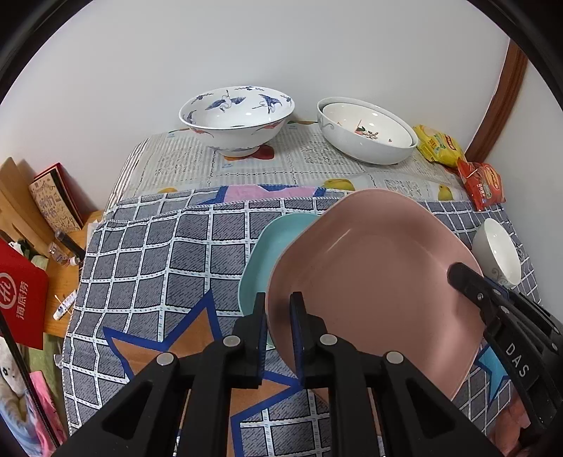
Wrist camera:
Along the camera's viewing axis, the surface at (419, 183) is 32 centimetres out.
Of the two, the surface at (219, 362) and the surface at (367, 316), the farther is the surface at (367, 316).
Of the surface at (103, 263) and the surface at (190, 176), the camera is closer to the surface at (103, 263).
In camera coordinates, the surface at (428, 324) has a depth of 13 centimetres.
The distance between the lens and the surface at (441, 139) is 36 centimetres.
